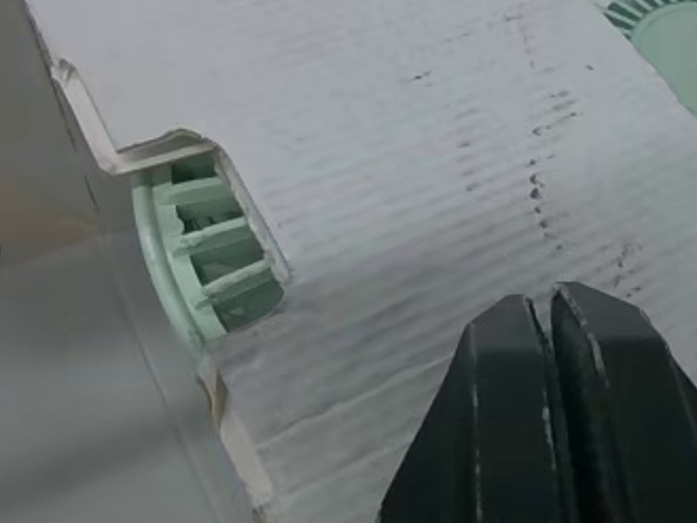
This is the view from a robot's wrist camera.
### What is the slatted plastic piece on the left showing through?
A cutout in the cardboard

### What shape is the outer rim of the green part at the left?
Curved, like an arc

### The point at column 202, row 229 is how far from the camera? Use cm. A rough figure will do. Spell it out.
twelve centimetres

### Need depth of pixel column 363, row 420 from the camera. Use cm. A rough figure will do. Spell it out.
nine centimetres

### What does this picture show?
A black gripper is over a sheet of pale, ridged cardboard with a cutout at its edge, where a light green slatted plastic part shows through.

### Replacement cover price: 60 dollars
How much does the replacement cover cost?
The replacement cover costs 60 dollars.

